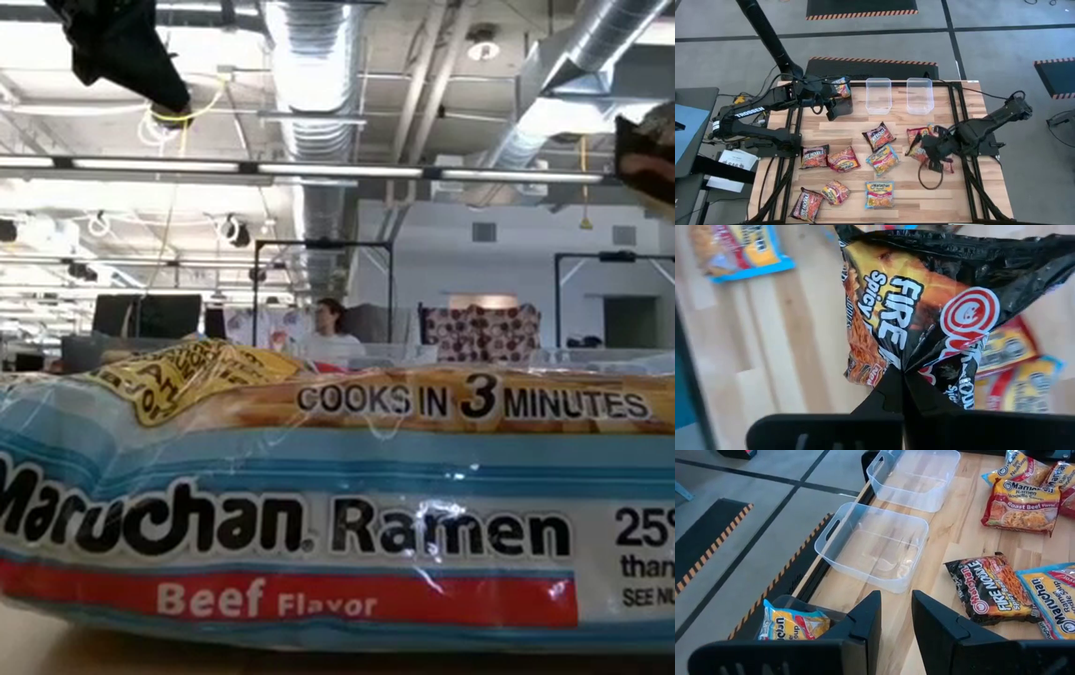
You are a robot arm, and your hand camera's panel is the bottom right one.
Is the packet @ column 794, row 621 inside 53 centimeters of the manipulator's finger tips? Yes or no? Yes
